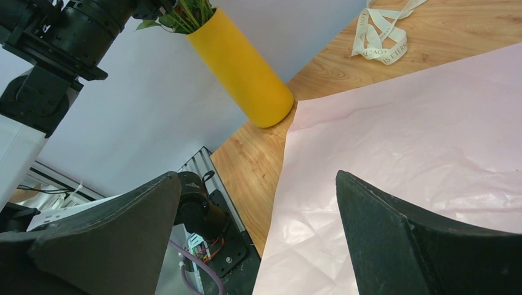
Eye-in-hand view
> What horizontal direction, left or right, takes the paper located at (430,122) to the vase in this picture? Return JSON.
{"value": "left"}
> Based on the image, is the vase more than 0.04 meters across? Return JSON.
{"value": true}
